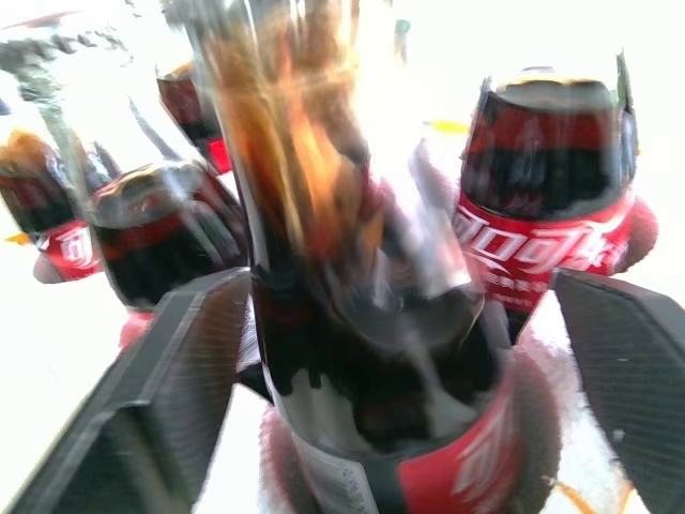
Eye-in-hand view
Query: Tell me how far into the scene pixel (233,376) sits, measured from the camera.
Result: Approximately 8.6cm.
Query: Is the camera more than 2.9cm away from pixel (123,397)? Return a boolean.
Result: True
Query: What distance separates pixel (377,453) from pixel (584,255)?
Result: Somewhere around 7.6cm.
